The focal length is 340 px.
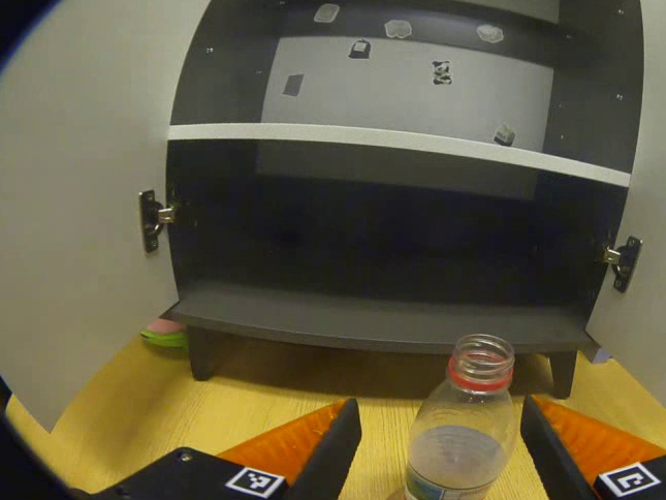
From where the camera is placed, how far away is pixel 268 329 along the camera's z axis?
1.124 ft

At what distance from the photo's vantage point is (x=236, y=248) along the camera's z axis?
486 millimetres

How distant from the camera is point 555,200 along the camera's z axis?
38.1 cm

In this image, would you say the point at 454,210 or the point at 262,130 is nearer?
the point at 262,130

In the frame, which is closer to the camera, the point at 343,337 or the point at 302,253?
the point at 343,337

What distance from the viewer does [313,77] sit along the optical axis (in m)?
0.492

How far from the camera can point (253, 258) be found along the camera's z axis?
0.483 metres

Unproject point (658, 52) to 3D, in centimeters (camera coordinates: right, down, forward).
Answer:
(27.8, -22.5, 13.8)

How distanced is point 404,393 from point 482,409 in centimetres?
26.5

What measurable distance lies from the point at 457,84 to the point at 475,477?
570 millimetres

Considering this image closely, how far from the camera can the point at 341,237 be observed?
0.547 meters

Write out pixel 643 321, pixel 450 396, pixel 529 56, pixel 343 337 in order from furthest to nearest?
pixel 529 56 → pixel 343 337 → pixel 643 321 → pixel 450 396

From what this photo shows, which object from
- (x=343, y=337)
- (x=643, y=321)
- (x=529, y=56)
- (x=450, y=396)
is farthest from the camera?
(x=529, y=56)

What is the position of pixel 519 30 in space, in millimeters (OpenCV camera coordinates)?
(280, -443, 386)

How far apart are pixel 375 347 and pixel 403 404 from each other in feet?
0.305

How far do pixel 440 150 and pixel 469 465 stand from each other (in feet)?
0.824

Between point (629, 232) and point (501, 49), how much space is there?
42.2 centimetres

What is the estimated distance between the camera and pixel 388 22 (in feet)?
1.421

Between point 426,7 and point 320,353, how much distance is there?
644mm

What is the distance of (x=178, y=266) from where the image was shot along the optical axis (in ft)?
1.102

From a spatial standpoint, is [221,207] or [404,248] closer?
[221,207]

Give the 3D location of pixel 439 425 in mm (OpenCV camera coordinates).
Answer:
(43, 96, 132)

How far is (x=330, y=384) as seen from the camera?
378 mm
